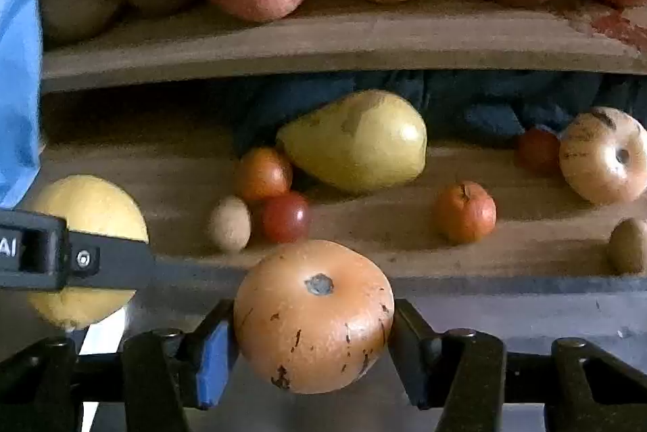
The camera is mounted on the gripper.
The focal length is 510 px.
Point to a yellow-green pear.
column 360, row 140
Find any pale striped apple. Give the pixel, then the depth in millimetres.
column 606, row 157, 214mm
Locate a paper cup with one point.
Not in this picture
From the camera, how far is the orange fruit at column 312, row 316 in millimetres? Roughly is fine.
Approx. 121mm
